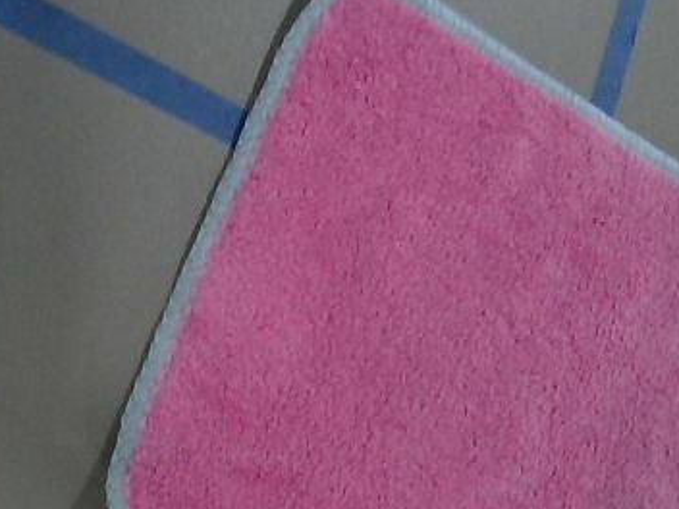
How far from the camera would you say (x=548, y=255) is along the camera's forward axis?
27.0 centimetres

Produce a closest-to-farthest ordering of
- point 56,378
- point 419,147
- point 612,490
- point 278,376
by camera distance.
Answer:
1. point 56,378
2. point 278,376
3. point 419,147
4. point 612,490

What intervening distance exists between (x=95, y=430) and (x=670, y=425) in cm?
18.6

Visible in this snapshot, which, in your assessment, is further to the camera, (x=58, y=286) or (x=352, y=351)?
(x=352, y=351)

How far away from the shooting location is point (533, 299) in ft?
0.875

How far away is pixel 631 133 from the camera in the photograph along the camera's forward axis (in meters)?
0.290

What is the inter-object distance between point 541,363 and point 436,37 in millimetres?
98

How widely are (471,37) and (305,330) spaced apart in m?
0.097

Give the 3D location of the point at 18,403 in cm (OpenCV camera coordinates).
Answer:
(-7.3, 3.4, 19.7)

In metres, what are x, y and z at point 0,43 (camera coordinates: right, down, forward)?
(-0.076, -0.048, 0.198)

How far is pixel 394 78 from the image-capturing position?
246mm

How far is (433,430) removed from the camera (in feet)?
0.816

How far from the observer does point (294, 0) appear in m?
0.234

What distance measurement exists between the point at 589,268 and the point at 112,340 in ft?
0.483

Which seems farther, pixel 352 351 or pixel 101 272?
pixel 352 351

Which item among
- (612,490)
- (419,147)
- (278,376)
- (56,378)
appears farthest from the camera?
(612,490)

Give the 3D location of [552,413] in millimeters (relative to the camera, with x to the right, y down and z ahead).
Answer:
(63, 47, 270)

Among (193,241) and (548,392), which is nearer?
(193,241)

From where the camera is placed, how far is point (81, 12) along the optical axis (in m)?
0.207

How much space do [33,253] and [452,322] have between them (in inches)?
4.57

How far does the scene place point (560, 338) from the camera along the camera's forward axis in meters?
0.272

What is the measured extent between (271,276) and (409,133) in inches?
2.24

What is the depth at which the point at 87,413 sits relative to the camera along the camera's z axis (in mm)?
204
